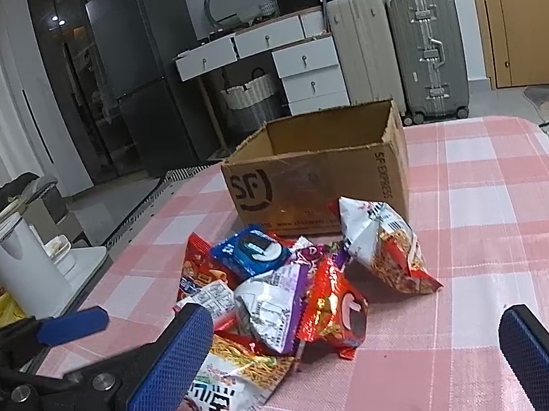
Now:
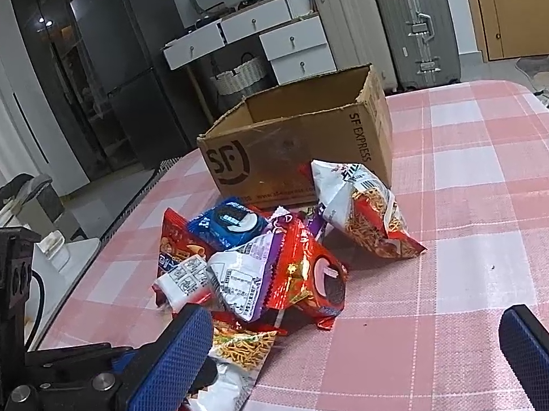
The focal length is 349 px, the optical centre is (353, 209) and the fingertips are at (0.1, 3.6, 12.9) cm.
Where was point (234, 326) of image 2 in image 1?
[255, 349]
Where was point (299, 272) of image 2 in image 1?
[328, 307]
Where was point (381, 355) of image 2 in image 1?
[400, 385]
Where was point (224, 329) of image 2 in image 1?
[244, 351]
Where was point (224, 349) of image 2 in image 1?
[245, 369]
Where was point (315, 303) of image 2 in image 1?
[341, 335]
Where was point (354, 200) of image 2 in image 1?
[382, 240]
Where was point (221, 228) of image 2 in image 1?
[246, 256]
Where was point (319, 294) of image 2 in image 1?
[345, 327]
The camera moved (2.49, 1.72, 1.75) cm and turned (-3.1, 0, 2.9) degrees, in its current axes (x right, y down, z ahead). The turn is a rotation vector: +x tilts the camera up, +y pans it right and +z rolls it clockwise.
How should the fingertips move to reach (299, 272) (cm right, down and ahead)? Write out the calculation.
In image 1: (328, 307)
Lens distortion: small
Corrected for the turn = (328, 307) rotated by (3.1, 0, -2.9) degrees = (333, 288)
Shift in x = 333 - 299 = 34 px
Pixels from centre = 333 - 353 = -20 px
Depth = (focal length * move right - pixels from centre * move ahead) / shift = (349 * 2.49 - (-20) * 1.75) / 34 = (869.01 - (-35)) / 34 = 904.01 / 34 = 26.6 cm
Right of the camera = (x - centre x) * depth / focal length = (299 - 353) * 26.6 / 349 = -4.1 cm
Down from the camera = (y - centre y) * depth / focal length = (272 - 209) * 26.6 / 349 = 4.8 cm
From the fingertips = (right, down, depth) - fingertips = (-4.1, 4.8, 26.6) - (0.1, 3.6, 12.9) = (-4.2, 1.2, 13.7) cm
Between the fingers? no
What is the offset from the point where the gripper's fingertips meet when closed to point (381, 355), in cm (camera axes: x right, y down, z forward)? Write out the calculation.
In image 1: (400, 385)
Lens distortion: too large to triangulate
Depth by eye ≈ 25.1 cm
Right of the camera ≈ 2.1 cm
Down from the camera ≈ 11.2 cm
From the fingertips = (right, down, depth) - fingertips = (2.1, 11.2, 25.1) - (0.1, 3.6, 12.9) = (2.0, 7.6, 12.2) cm
Between the fingers? no
